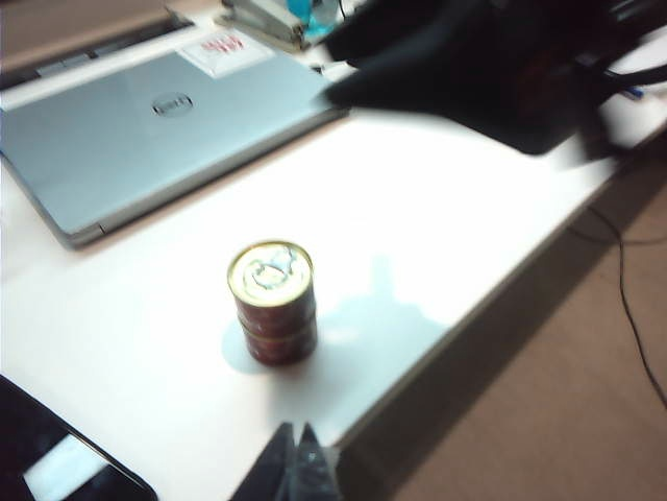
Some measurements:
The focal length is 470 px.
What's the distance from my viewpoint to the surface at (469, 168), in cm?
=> 47.8 centimeters
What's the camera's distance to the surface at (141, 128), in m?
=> 0.477 meters
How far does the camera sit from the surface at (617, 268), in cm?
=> 126.1 centimeters
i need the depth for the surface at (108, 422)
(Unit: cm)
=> 30.3 centimeters
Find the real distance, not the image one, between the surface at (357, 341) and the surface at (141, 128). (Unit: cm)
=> 31.5 centimeters
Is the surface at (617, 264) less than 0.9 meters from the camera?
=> no
